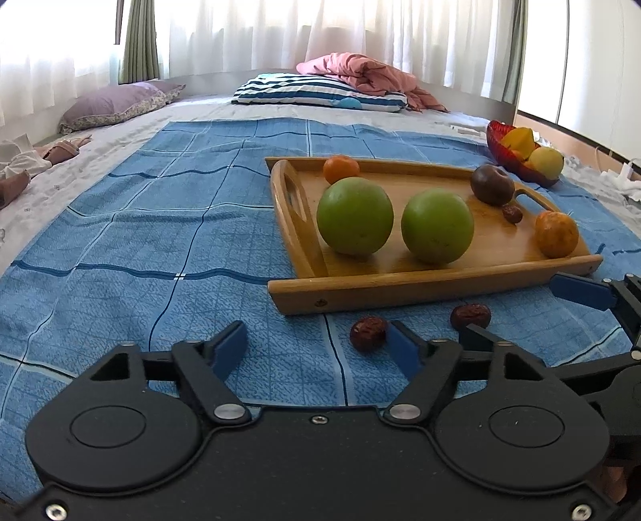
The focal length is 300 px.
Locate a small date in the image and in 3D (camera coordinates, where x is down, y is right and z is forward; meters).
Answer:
(512, 213), at (-0.048, 0.235, 0.308)

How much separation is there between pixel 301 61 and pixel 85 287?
1625mm

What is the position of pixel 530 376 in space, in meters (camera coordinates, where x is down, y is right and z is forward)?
(0.038, 0.064, 0.068)

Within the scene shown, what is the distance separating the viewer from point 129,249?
0.749 feet

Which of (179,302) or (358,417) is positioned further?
(179,302)

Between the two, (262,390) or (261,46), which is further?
(261,46)

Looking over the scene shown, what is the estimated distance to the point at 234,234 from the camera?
249mm

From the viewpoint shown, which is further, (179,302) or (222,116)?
(222,116)

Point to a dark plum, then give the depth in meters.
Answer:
(491,184), 0.337 meters

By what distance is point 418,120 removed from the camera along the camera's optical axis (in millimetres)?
997

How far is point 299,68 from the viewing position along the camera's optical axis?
1.269 m

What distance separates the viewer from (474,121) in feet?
4.054

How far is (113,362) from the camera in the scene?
7.6cm

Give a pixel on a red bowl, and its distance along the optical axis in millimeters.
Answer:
(521, 160), 513 millimeters

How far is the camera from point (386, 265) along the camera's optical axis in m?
0.227

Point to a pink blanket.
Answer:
(369, 76)

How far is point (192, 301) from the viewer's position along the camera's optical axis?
18.5 cm

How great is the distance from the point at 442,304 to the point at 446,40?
6.094 ft

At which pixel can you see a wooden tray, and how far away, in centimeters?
[460,276], 19.3 centimeters

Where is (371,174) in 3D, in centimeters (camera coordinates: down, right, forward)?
(-10.6, 7.1, 39.0)

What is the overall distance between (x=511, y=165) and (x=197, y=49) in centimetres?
162.5

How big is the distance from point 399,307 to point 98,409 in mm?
183
